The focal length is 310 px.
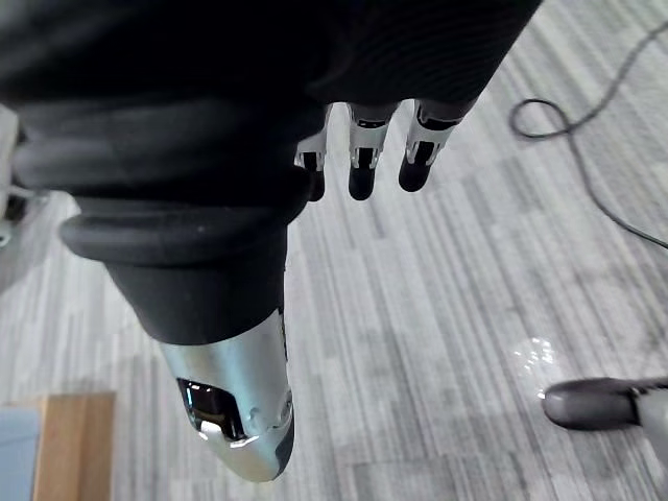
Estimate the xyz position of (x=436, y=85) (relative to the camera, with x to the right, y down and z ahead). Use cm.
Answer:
(2.5, -3.9, 7.1)

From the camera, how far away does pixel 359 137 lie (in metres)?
0.141

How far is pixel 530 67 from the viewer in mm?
707

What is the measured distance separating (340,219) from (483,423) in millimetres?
502

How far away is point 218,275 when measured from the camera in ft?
0.177

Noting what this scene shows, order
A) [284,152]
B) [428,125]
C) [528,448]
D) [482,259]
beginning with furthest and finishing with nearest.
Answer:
1. [482,259]
2. [528,448]
3. [428,125]
4. [284,152]

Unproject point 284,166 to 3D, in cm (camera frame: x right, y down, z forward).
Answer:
(-0.7, -1.5, 5.2)

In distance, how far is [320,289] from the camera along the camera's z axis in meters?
0.738

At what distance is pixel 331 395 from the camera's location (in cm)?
65.4

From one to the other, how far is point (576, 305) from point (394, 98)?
63.0cm

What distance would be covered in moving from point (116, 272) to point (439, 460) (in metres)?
0.647

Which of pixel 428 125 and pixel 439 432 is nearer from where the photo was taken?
pixel 428 125

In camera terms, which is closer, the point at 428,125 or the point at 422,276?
the point at 428,125

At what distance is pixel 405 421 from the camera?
587mm

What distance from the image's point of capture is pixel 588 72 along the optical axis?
65.5cm

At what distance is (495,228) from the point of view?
2.053ft

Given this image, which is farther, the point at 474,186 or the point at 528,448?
the point at 474,186

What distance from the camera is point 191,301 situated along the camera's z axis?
5.5 cm

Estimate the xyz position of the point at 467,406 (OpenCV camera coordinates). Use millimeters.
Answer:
(246, 256, 556)

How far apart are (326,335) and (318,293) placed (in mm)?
98

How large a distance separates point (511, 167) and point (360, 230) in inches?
13.15

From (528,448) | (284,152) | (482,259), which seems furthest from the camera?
(482,259)

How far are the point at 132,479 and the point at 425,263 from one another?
36.07 inches
